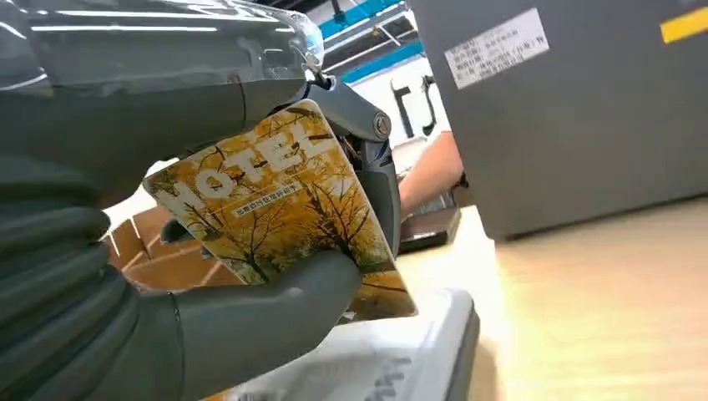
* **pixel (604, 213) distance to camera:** 27.7 cm
